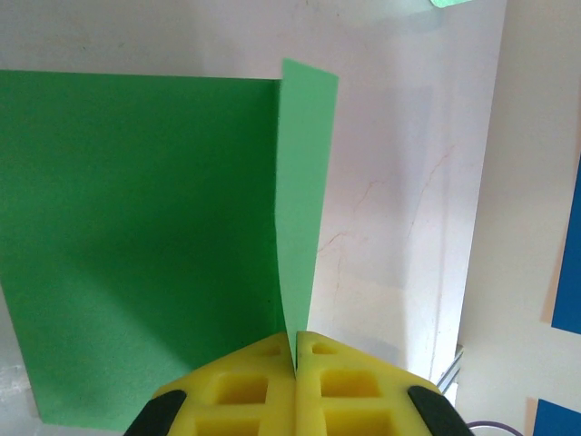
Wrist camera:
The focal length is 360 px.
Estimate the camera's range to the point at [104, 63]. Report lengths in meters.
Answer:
Roughly 0.105m.
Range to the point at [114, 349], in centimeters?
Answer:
Roughly 11.4cm.
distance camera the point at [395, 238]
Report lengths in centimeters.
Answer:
Roughly 31.1cm.
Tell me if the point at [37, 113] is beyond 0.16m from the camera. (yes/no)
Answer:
No.
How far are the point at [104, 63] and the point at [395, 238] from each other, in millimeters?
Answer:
Roughly 261mm.
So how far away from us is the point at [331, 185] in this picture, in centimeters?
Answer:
Roughly 21.5cm.
